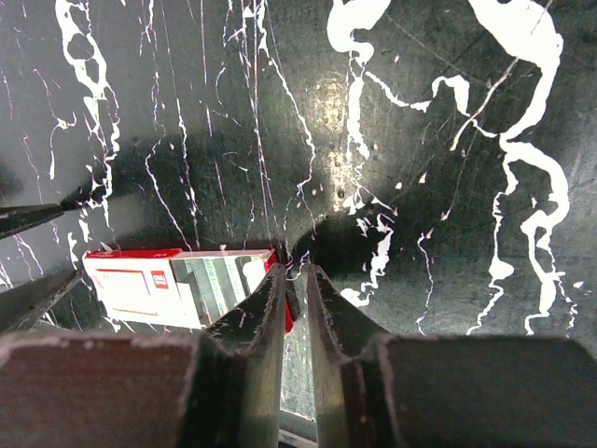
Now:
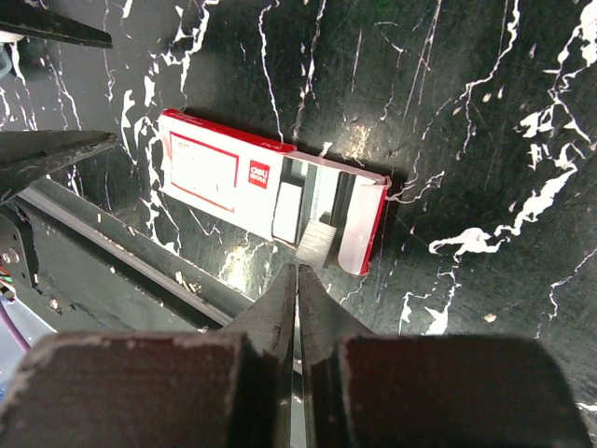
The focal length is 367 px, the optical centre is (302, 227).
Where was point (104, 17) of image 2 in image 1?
[37, 181]
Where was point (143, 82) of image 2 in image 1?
[78, 224]
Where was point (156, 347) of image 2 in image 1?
on the gripper
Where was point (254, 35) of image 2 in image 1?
[145, 176]
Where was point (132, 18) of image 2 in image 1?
[58, 178]
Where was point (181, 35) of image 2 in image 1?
[95, 185]
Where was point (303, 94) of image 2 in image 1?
[193, 213]
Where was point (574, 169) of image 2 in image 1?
[391, 231]
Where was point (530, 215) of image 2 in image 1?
[378, 270]
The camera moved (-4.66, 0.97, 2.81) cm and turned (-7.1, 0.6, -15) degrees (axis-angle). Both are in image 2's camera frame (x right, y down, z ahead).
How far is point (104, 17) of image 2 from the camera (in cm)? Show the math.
Match in image 1: (37, 181)
Lens distortion: small
Corrected for the turn = (37, 181) rotated by (7.1, -0.6, 15) degrees = (49, 62)
Disparity in x = 49 - 104 = -55 px
Pixels from centre = 49 - 302 = -253 px
Depth = (focal length * move right - pixels from centre * move ahead) / disparity = (367 * (-4.66) - (-253) * 2.81) / (-55) = (-1710.22 - (-710.93)) / (-55) = -999.29 / (-55) = 18.2 cm
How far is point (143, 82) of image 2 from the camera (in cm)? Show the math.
Match in image 1: (78, 224)
Lens distortion: small
Corrected for the turn = (78, 224) rotated by (7.1, -0.6, 15) degrees = (83, 118)
Disparity in x = 83 - 143 = -60 px
Pixels from centre = 83 - 302 = -219 px
Depth = (focal length * move right - pixels from centre * move ahead) / disparity = (367 * (-4.66) - (-219) * 2.81) / (-60) = (-1710.22 - (-615.39)) / (-60) = -1094.83 / (-60) = 18.2 cm
